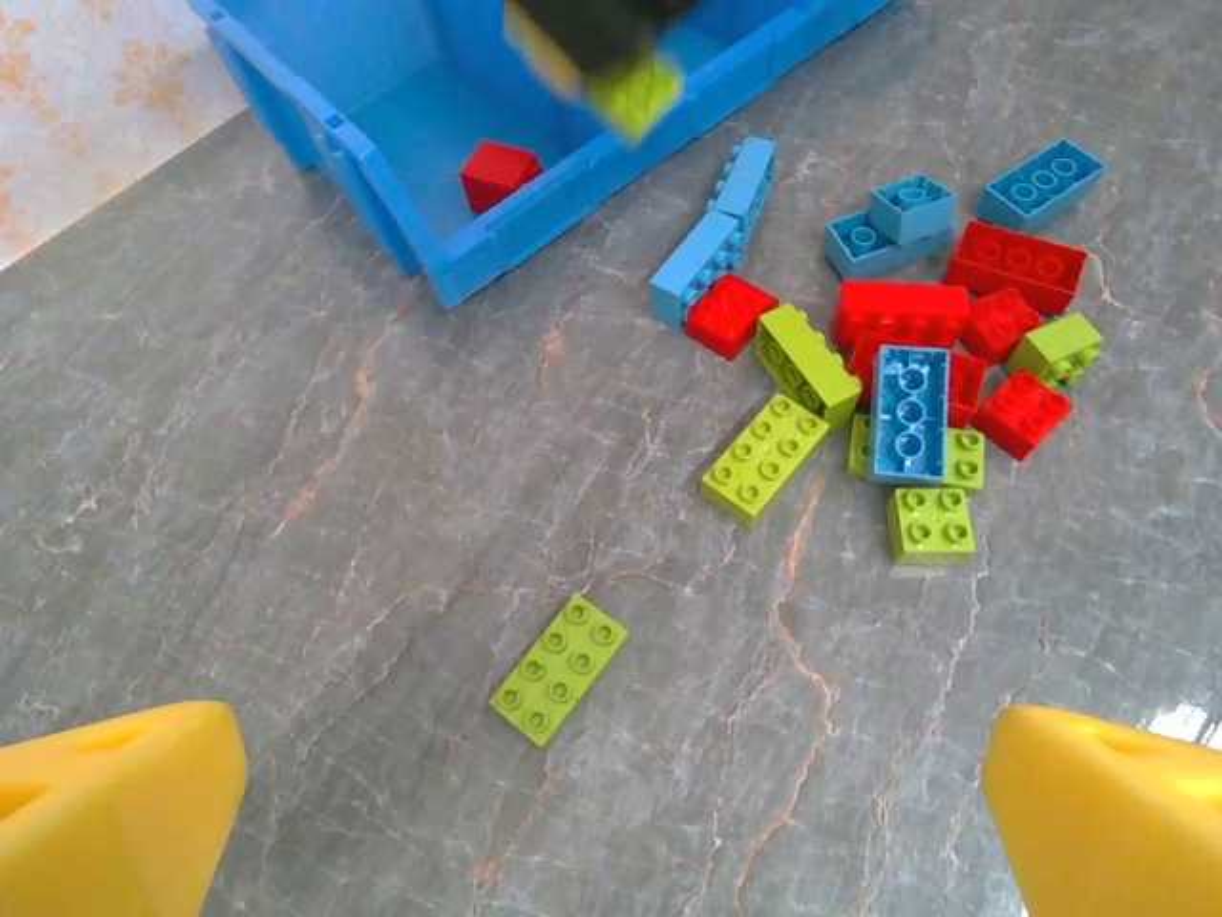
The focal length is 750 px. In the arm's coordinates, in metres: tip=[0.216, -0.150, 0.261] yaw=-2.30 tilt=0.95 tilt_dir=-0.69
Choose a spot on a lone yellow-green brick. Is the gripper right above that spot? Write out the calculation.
Lone yellow-green brick: pixel (558, 667)
Spot straight below the gripper: (656, 829)
Offset right in the image ≈ -0.042 m
Offset up in the image ≈ 0.067 m
Image right, in the arm's axes = (cos(yaw), sin(yaw)) = (cos(-2.30), sin(-2.30)) = (-0.666, -0.746)
Image up, in the arm's axes = (-sin(yaw), cos(yaw)) = (0.746, -0.666)
Move = offset right · image right + offset up · image up = -0.042 · (-0.666, -0.746) + 0.067 · (0.746, -0.666) = (0.078, -0.013) m
Target = tip + move = (0.216, -0.150) + (0.078, -0.013) = (0.294, -0.163) m
Length of the move = √(0.078² + (-0.013)²) = 0.079 m
Lined up (within 0.02 m)? 0.079 ≥ 0.02, so no
